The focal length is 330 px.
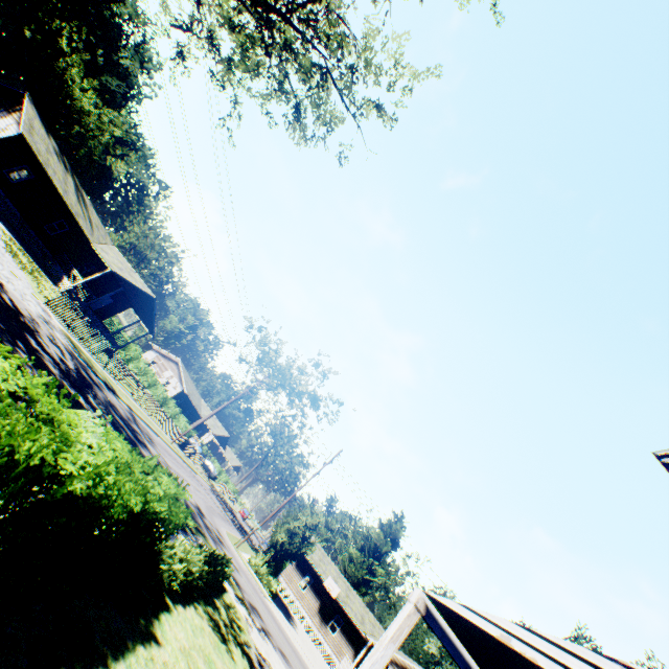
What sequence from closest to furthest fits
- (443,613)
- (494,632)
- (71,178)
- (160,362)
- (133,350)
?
(494,632) → (443,613) → (71,178) → (133,350) → (160,362)

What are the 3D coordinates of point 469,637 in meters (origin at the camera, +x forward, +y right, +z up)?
(6.18, 2.50, -5.59)

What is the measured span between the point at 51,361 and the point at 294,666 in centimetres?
1931

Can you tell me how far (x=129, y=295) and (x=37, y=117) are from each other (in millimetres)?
15692

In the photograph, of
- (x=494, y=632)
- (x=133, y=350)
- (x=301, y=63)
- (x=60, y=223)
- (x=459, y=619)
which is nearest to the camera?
(x=494, y=632)

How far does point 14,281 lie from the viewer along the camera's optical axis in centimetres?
1504

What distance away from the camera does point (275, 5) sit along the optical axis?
47.3ft

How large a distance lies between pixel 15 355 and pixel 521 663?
24.6ft

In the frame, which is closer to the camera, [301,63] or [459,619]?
[459,619]

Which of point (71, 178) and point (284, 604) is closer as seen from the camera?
point (71, 178)

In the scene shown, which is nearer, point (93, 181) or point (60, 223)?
point (60, 223)

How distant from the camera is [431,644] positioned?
71250 mm

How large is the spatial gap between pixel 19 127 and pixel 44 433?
35.0 meters

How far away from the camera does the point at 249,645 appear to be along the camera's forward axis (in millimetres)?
12422

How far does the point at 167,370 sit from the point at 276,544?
37.7 m

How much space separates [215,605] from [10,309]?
12.8 metres

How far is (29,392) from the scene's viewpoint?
333 cm

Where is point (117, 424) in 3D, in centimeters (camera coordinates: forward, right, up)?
(1606, -1042, -434)

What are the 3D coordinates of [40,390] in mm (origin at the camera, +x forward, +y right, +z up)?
(3471, -3053, -580)

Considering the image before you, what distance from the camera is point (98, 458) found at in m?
3.90

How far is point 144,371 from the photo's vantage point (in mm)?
43406

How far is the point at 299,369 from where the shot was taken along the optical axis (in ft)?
147

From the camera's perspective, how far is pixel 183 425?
3962 centimetres
